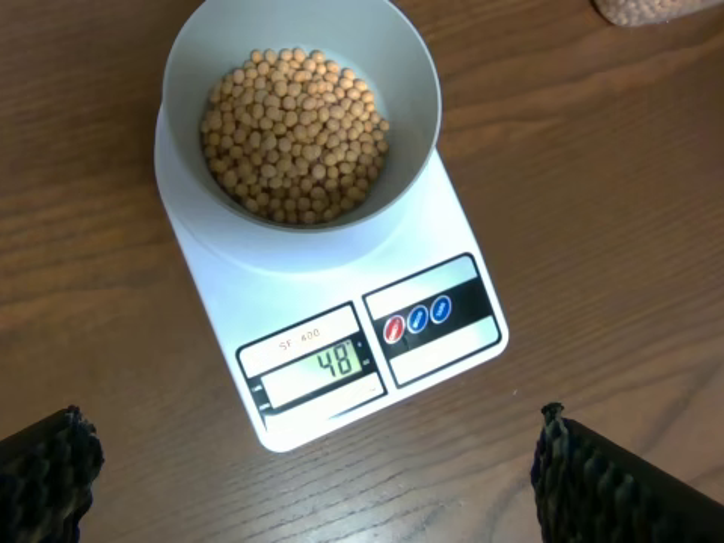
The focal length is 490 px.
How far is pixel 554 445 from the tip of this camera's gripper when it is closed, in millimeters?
47

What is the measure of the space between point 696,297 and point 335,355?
240 mm

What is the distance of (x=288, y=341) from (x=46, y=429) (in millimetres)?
177

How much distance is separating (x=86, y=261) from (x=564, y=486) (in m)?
0.258

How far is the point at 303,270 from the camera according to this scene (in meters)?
0.246

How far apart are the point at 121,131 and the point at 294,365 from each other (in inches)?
6.58

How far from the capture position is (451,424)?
0.954ft

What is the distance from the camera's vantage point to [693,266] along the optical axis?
0.333 meters

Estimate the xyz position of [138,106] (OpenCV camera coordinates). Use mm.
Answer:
(-131, -97, 275)

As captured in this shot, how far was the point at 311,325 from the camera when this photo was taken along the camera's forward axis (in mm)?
260

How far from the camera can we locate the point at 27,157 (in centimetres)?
26.0

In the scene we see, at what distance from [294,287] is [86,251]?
0.120 metres

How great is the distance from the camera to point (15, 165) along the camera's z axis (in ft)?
0.848

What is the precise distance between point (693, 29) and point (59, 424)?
17.10 inches

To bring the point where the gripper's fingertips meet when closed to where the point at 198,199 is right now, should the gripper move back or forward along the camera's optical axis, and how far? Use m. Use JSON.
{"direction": "forward", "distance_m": 0.130}

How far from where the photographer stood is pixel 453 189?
11.15 inches

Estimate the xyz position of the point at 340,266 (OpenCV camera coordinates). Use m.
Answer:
(-0.012, -0.003, 0.257)

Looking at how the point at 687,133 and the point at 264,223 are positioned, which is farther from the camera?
the point at 687,133

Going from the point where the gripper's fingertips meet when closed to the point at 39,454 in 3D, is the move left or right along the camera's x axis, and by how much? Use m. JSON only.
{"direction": "left", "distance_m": 0.045}

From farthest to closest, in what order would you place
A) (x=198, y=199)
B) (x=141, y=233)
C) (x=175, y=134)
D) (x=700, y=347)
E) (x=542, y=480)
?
(x=700, y=347)
(x=141, y=233)
(x=198, y=199)
(x=175, y=134)
(x=542, y=480)

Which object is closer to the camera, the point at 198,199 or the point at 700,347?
the point at 198,199

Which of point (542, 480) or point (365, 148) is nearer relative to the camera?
point (542, 480)

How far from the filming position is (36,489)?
7.7 cm

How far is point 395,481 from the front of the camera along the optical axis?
0.921 feet

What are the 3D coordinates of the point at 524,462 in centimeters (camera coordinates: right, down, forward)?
(9.5, 11.3, 29.7)

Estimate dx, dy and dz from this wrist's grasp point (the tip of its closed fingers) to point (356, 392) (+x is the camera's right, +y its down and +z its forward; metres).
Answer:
(0.006, 0.032, 0.171)

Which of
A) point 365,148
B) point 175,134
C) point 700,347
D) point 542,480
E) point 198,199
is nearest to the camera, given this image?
point 542,480
